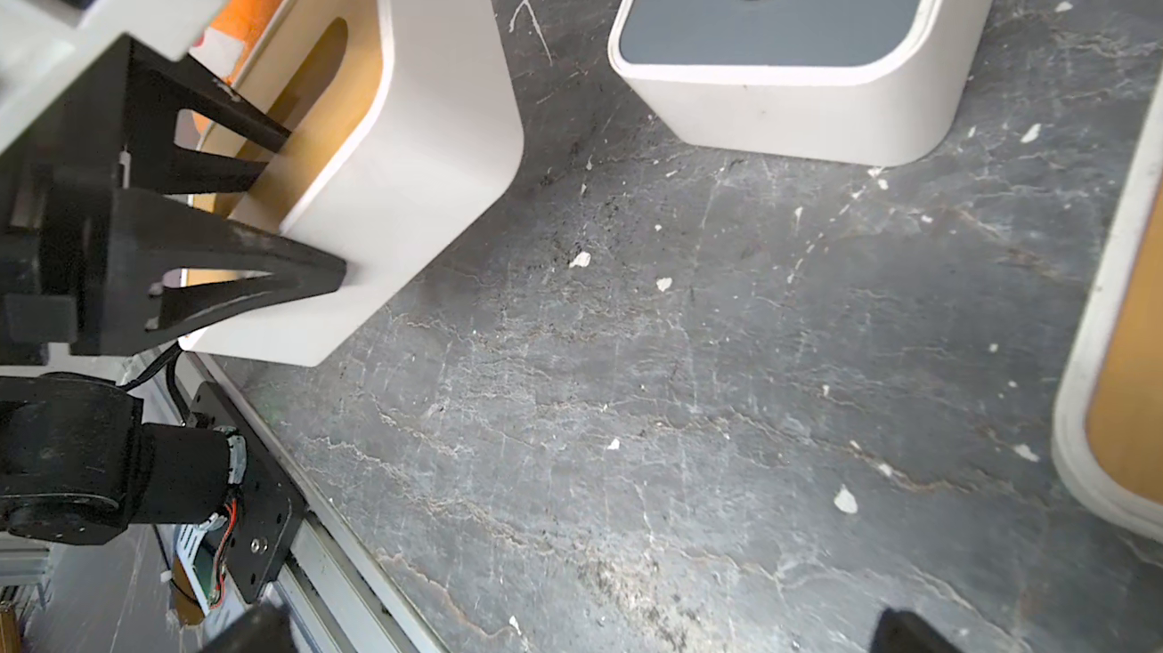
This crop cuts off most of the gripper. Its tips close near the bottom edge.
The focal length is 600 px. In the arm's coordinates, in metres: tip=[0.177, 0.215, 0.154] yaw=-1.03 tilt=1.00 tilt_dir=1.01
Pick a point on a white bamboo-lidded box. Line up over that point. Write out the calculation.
White bamboo-lidded box: pixel (412, 112)
Going straight down, the gripper lands at: (835, 594)
Error right in the image: about -0.076 m
Error up in the image: about 0.131 m
Image right, in the arm's axes = (cos(yaw), sin(yaw)) = (cos(-1.03), sin(-1.03)) = (0.515, -0.857)
Image up, in the arm's axes = (-sin(yaw), cos(yaw)) = (0.857, 0.515)
Move = error right * image right + error up * image up = -0.076 * (0.515, -0.857) + 0.131 * (0.857, 0.515) = (0.073, 0.133) m
New position = tip + move = (0.177, 0.215) + (0.073, 0.133) = (0.250, 0.348) m
Length of the move = sqrt(0.073^2 + 0.133^2) = 0.152 m
Lined up before moving (within 0.02 m)? 0.152 >= 0.02, so no
